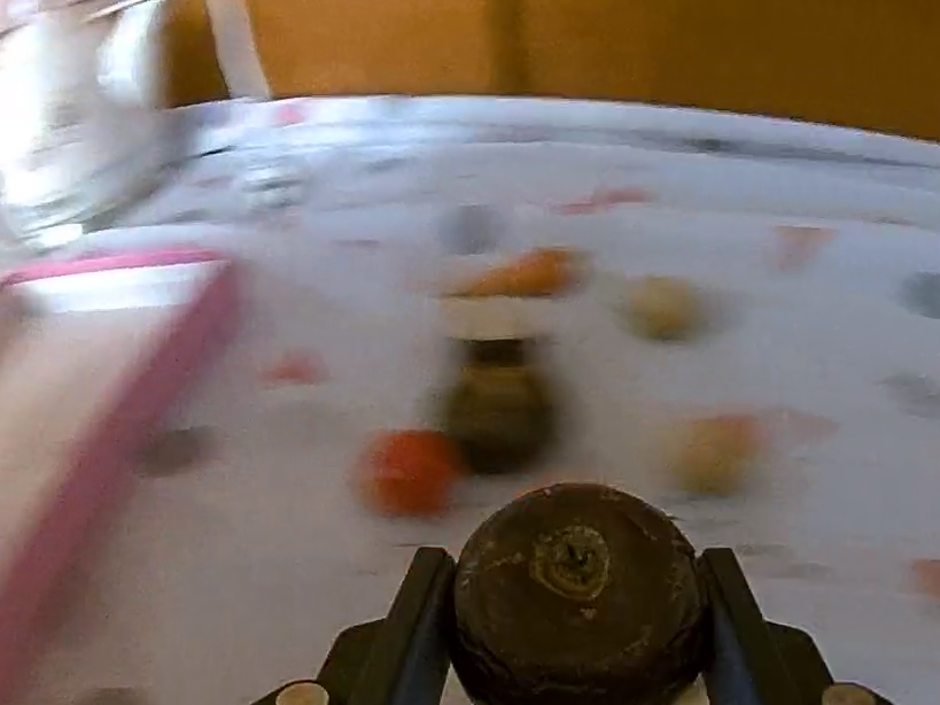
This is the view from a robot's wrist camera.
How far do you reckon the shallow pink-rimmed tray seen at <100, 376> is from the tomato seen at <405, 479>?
~189 mm
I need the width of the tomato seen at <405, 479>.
~33 mm
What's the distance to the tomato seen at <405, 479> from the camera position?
~220 mm
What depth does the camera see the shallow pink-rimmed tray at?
~286 mm
